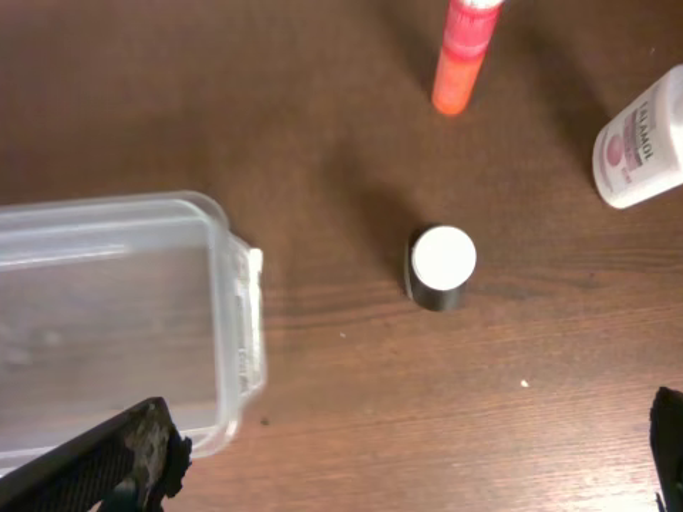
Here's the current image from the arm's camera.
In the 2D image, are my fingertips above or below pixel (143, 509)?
above
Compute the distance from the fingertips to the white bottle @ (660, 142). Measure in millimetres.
243 millimeters
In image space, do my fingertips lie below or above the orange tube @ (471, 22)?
below
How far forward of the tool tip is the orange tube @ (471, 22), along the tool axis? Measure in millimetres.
199 millimeters
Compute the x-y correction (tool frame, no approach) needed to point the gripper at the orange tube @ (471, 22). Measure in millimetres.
right by 40 millimeters, up by 82 millimeters
